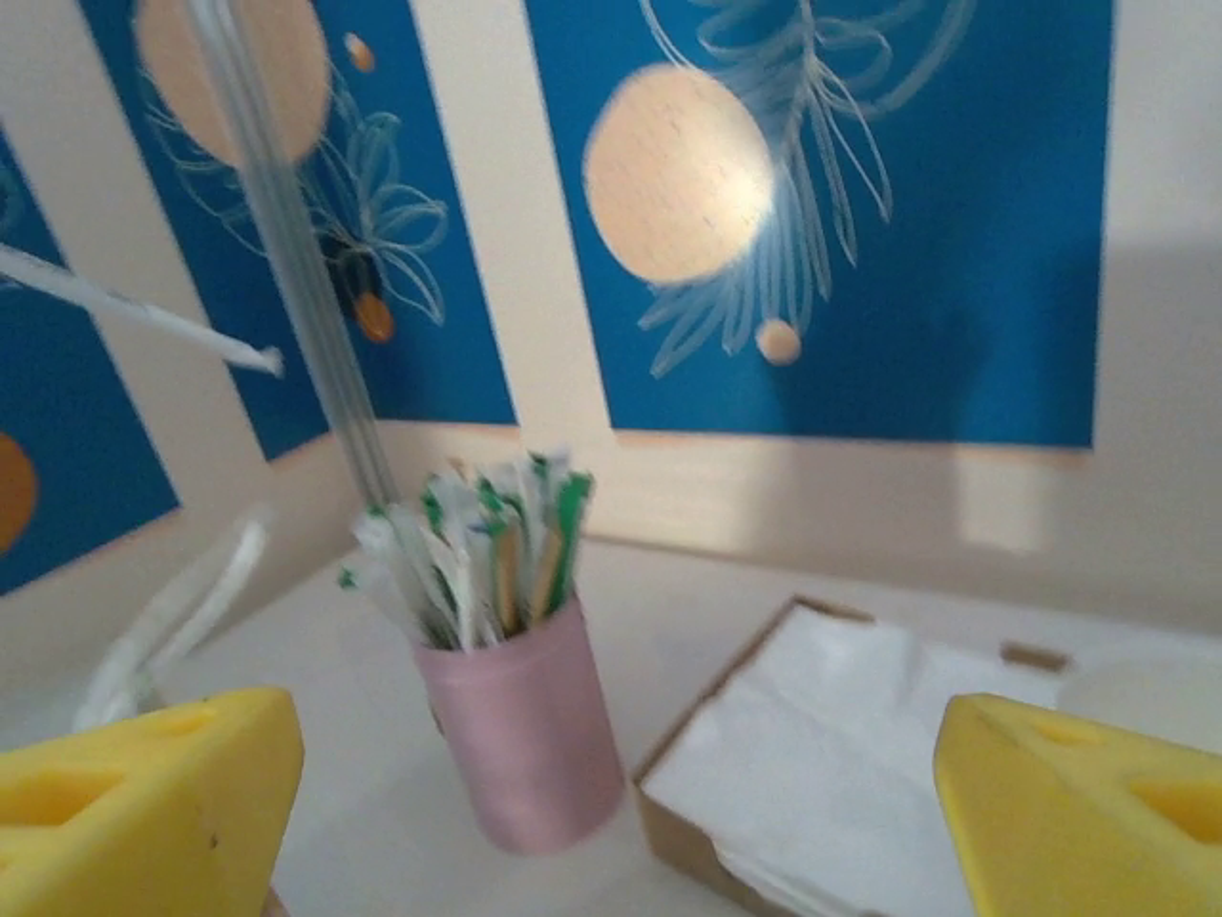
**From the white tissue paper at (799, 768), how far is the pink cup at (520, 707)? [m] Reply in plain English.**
In the real scene, the white tissue paper at (799, 768) and the pink cup at (520, 707) are separated by 0.163 metres, point to point.

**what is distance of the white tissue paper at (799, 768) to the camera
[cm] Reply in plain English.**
The estimated depth of the white tissue paper at (799, 768) from the camera is 42.8 centimetres.

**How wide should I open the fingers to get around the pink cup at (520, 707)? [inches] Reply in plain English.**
The pink cup at (520, 707) has a width of 3.8 inches.

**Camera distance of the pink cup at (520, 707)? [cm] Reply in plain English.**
Relative to the camera, the pink cup at (520, 707) sits at a depth of 42.5 centimetres.

